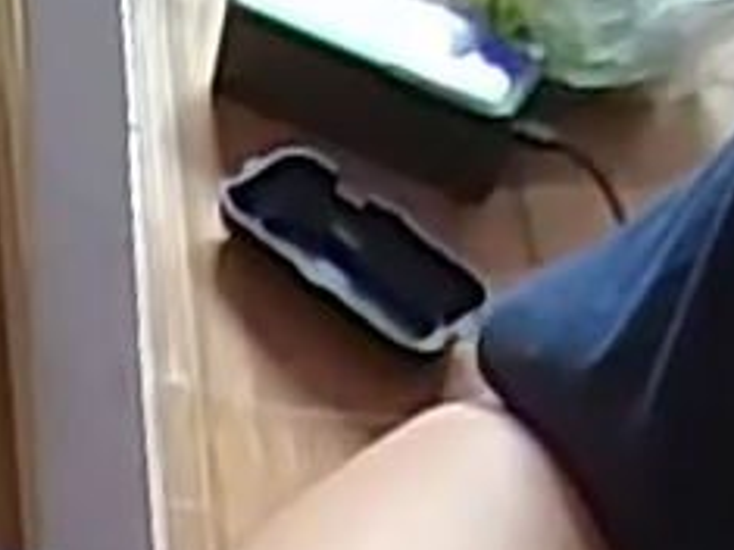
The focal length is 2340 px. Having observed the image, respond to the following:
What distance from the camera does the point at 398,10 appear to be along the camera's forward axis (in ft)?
3.147

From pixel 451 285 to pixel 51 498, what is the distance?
173mm

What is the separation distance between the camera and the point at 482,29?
96.3 cm

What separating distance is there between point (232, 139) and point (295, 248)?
5.7cm

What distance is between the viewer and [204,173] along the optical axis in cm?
95.1

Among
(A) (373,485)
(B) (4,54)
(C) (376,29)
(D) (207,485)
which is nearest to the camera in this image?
(A) (373,485)

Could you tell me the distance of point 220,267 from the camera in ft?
2.952

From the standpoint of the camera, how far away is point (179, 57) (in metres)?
0.979

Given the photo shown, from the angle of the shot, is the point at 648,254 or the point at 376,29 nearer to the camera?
the point at 648,254

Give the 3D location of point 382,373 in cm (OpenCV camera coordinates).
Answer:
(0.6, 3.7, 88.9)

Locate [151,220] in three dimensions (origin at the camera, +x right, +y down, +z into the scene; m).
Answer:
(-0.081, -0.021, 0.883)

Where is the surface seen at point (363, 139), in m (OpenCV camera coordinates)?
(-0.001, -0.055, 0.948)

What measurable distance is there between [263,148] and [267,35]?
0.181 ft

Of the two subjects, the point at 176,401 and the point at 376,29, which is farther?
the point at 376,29

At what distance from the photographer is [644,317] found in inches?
16.22

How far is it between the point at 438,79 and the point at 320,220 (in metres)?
0.081

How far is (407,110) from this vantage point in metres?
0.946

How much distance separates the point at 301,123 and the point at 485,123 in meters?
0.074

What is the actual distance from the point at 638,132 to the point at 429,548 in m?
0.602

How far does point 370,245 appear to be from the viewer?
0.912 m

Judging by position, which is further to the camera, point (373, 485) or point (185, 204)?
point (185, 204)

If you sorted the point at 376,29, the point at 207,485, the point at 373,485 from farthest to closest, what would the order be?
the point at 376,29
the point at 207,485
the point at 373,485

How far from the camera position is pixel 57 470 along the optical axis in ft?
2.933
